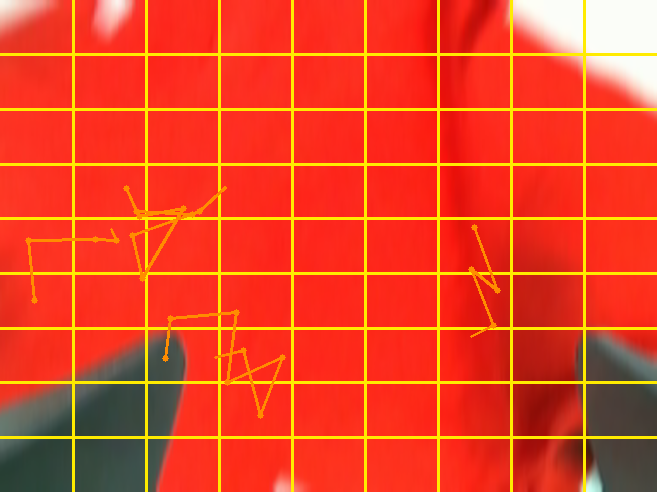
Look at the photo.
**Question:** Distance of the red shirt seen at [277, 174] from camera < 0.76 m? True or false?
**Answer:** true

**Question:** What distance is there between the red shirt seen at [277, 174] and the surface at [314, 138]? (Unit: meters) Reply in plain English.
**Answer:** Approximately 0.037 m.

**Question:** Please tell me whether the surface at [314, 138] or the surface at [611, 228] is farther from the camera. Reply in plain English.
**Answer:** The surface at [611, 228] sits farther back.

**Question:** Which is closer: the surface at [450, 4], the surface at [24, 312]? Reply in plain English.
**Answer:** The surface at [24, 312] sits closer.

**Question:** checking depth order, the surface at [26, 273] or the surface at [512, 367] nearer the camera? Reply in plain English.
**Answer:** Going with the surface at [26, 273].

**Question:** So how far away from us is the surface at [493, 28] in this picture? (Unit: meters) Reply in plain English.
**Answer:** 0.516 m or so.

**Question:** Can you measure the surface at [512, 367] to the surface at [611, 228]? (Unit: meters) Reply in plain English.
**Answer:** It's about 0.153 m.

